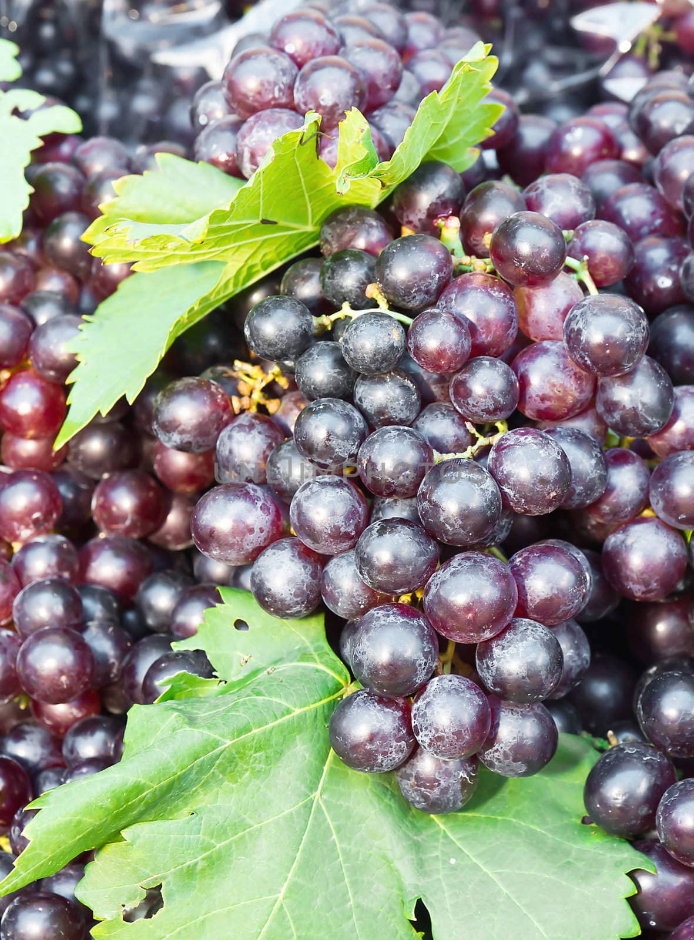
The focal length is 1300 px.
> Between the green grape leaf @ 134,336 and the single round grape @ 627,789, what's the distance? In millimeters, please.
154 mm
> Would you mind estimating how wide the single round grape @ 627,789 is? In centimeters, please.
2.0 cm
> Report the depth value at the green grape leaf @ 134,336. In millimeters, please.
314 mm
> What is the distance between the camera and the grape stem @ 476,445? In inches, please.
10.8 in
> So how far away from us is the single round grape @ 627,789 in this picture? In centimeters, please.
27.0 cm
